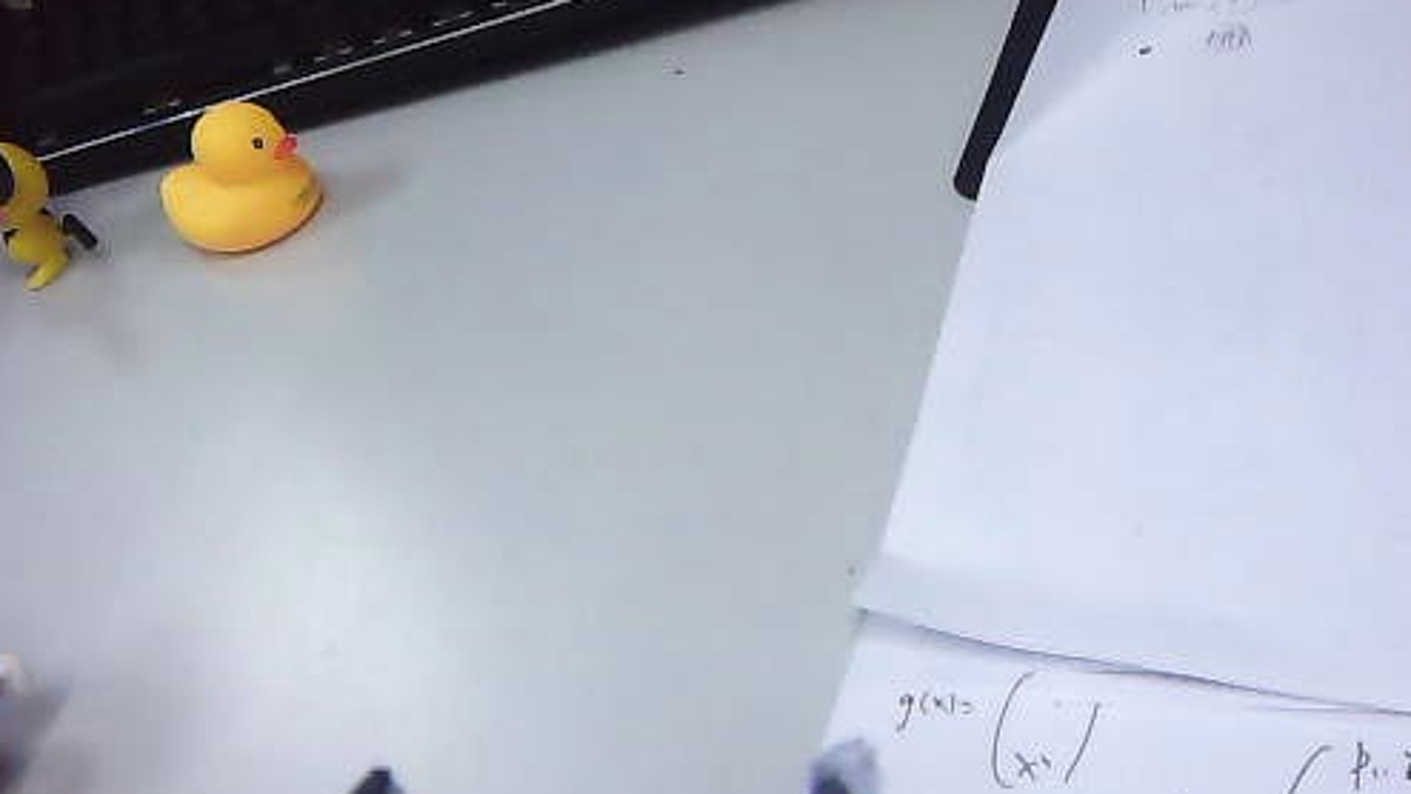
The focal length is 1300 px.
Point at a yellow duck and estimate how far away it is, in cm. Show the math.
Location: (247, 192)
Endpoints: (166, 213), (296, 148)
Span in pixels = sqrt((296 - 166)**2 + (213 - 148)**2) = 145 px
Real span ~ 4.8 cm
Depth = focal length * real span / span in pixels = 1300 * 4.8 / 145 = 43.0 cm
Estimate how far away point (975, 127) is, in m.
0.374
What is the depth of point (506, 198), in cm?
41.8
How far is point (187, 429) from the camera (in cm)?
36.6
